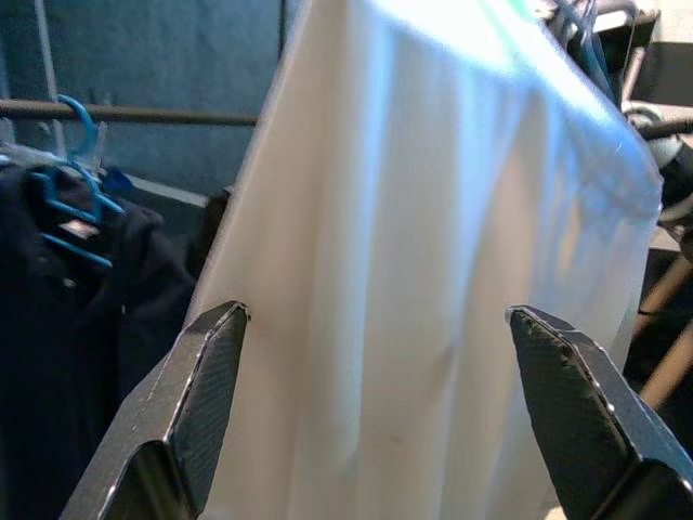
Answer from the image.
Input: Work out whether pixel <325, 322> or pixel <92, 200> is the more distant one. Return JSON.
Output: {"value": "pixel <92, 200>"}
Input: How much distance separates the camera from pixel <255, 456>, in cm? Return JSON.
Output: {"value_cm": 10.7}
Input: What is the direct line distance between pixel <552, 472> and pixel <325, 322>, in cm? Return JSON.
Output: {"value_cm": 5.5}
Input: Tell me the distance from the camera to pixel <552, 472>. (in cm) Return JSON.
Output: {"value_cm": 8.5}
Input: How much distance separates the camera from pixel <63, 248>, in cm? Return JSON.
Output: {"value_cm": 40.2}
